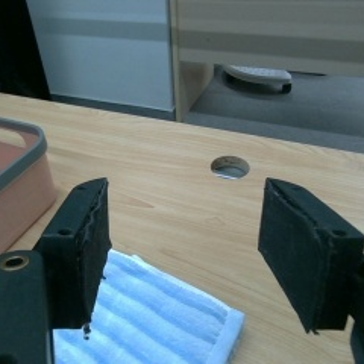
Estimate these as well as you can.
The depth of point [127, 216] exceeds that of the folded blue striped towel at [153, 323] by 11.1 cm.
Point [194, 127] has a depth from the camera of 51.2 cm.
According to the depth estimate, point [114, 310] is 26.7 cm from the camera.
